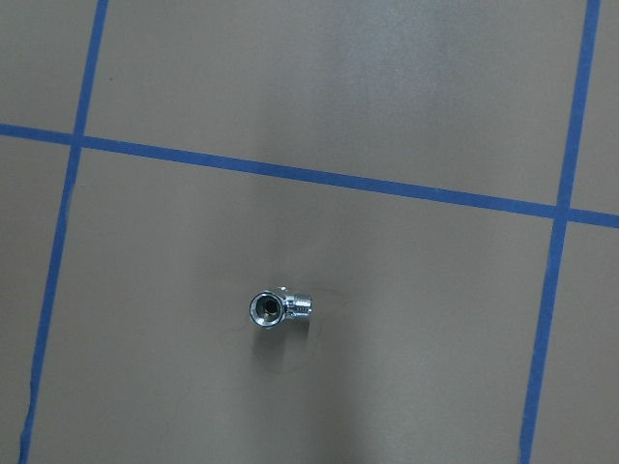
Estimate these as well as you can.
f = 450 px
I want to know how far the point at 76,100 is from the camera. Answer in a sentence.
Its depth is about 15.3 inches.

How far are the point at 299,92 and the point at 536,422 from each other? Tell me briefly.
12.6 inches or so.

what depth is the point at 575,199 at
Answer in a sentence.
I'd say 13.6 inches.

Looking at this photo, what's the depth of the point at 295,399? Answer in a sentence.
The depth is 14.2 inches.

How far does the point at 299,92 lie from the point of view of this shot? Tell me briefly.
Roughly 14.5 inches from the viewpoint.

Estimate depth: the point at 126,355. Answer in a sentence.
I'd estimate 14.8 inches.

